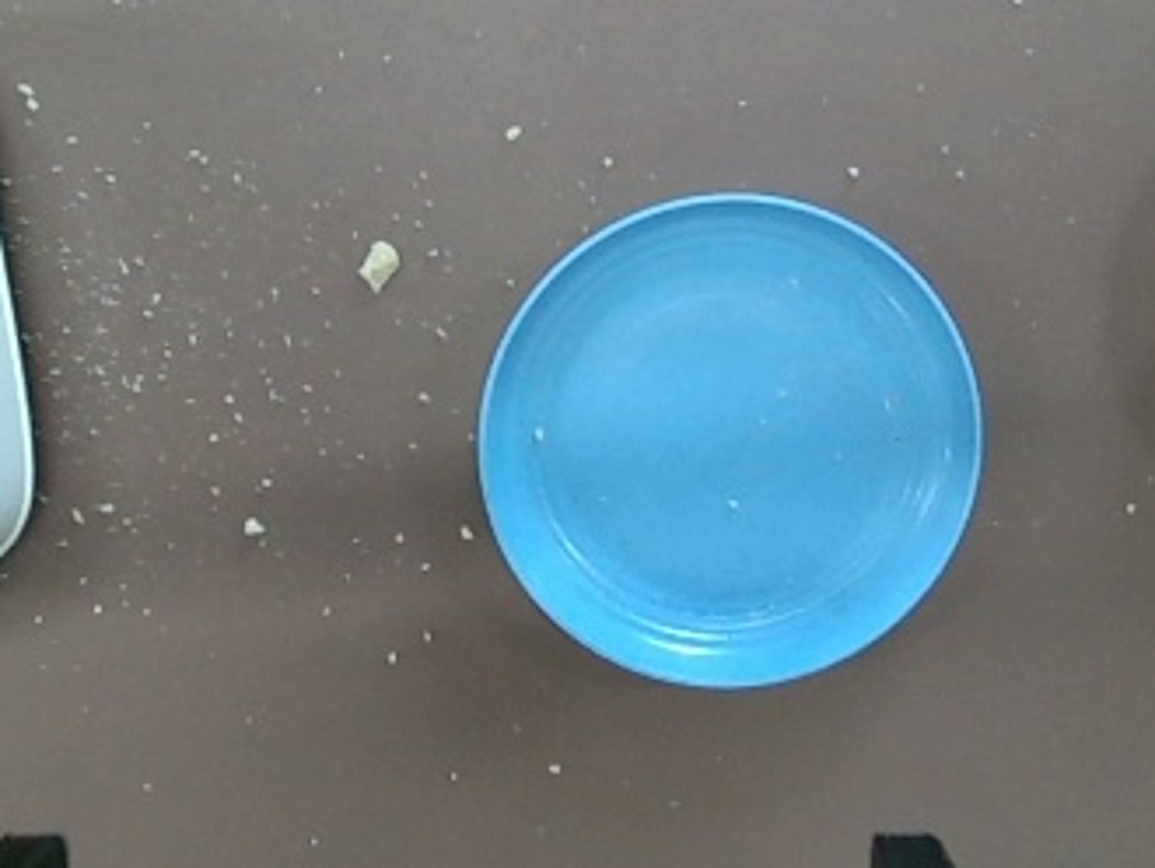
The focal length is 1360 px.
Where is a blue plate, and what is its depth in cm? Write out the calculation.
Location: (733, 421)
Edges: (481, 441), (981, 441)
Span in the image = 981 - 481 = 500 px
Physical span ≈ 19.7 cm
Distance from the camera = focal length × physical span / span in the image = 1360 × 19.7 / 500 = 53.6 cm
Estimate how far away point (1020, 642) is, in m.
0.565
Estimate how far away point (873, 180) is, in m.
0.540
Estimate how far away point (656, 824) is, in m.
0.579
